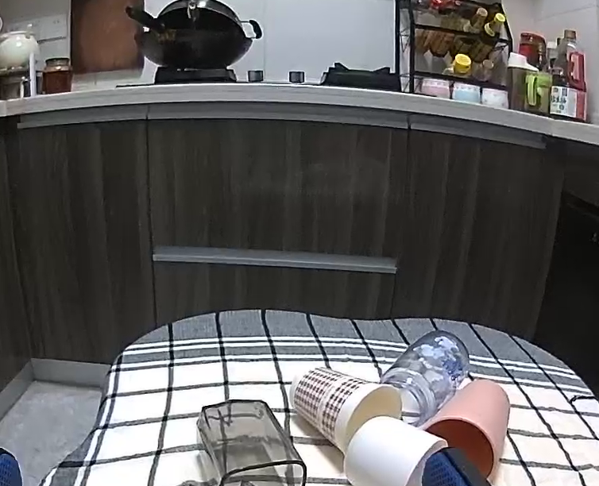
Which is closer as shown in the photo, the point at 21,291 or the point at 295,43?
the point at 21,291

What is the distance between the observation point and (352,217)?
3.717 ft

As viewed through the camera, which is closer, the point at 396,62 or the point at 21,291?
the point at 21,291

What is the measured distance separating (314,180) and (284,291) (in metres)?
0.276

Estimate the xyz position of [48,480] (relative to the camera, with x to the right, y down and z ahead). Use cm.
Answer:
(-20.4, 19.3, 32.9)

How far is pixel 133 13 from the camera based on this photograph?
3.249ft

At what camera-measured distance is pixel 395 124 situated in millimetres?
1073

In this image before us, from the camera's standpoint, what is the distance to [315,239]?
1.147 metres

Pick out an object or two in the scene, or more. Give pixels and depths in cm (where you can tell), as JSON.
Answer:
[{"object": "white cup", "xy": [389, 464], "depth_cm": 32.6}, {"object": "checked-pattern cup", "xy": [342, 397], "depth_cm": 40.2}, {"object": "clear patterned glass bottle", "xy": [426, 369]}, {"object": "floor", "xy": [36, 417], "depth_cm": 109.8}, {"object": "smoky clear square cup", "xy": [249, 460]}, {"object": "pink cup", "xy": [469, 430], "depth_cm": 36.6}]

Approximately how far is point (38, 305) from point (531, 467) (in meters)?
1.219

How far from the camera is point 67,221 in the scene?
3.676 ft

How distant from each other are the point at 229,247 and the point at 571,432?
86.3 cm

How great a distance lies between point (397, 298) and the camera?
118.6 centimetres

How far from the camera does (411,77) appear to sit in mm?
1379

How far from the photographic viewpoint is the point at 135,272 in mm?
1160

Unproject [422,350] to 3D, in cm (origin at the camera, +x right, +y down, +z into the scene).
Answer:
(12.6, 10.5, 47.5)

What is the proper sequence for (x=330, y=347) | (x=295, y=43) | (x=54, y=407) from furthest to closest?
(x=295, y=43) > (x=54, y=407) > (x=330, y=347)

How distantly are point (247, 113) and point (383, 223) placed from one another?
1.306ft
